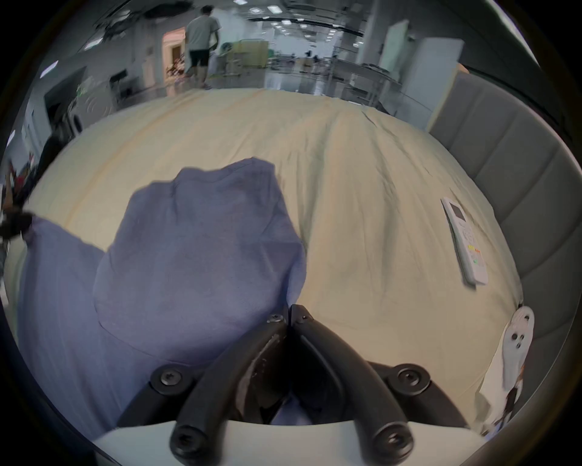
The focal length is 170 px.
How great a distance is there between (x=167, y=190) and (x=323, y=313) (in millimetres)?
185

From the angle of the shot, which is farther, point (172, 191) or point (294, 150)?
point (294, 150)

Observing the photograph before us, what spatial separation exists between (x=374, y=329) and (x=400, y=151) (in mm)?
332

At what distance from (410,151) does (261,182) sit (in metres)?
0.344

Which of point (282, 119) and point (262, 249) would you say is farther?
point (282, 119)

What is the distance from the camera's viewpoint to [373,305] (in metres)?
0.114

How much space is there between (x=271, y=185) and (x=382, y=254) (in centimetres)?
12.2

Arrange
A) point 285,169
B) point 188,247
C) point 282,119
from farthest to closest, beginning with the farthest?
point 282,119 > point 285,169 > point 188,247

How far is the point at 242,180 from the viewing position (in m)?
0.161

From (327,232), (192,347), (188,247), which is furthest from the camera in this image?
(327,232)

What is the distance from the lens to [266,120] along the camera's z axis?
264 mm

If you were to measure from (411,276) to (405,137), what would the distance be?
40.9 cm

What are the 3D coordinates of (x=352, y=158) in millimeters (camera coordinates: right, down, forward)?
(87, -107, 220)

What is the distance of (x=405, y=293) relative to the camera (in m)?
0.121

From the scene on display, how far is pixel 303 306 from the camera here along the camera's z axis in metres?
0.103

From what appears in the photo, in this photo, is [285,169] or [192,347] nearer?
[192,347]

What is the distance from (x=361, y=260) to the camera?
134mm

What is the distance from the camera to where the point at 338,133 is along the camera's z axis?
0.876 ft

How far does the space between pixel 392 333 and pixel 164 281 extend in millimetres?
174

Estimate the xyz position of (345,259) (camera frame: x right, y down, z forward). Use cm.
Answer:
(4.3, 2.1, 13.3)

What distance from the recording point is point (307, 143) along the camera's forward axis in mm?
227

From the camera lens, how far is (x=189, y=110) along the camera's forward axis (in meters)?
0.293

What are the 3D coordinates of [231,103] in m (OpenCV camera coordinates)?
(-0.142, -0.308, 0.319)
